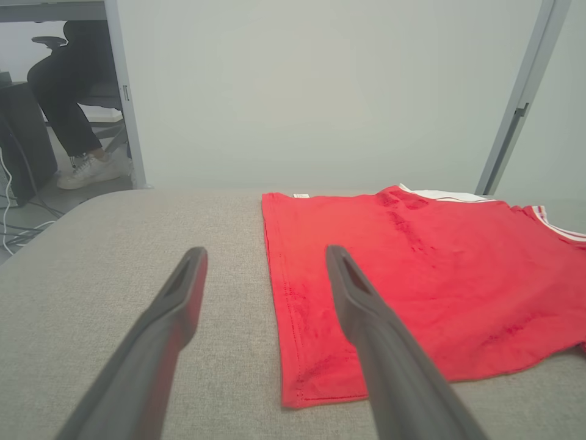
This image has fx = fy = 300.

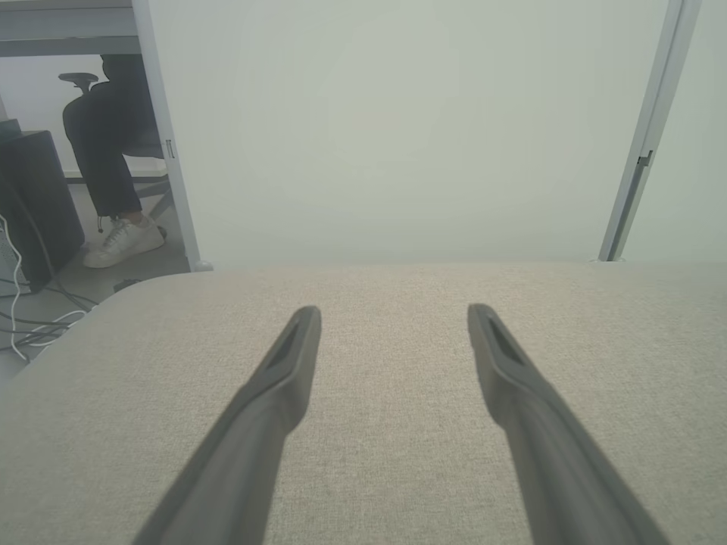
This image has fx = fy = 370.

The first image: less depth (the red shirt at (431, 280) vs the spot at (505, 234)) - the red shirt at (431, 280)
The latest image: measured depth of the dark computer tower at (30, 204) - 120.8cm
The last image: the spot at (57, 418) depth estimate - 30.2cm
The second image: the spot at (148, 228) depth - 174.2cm
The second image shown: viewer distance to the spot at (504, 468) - 24.0cm
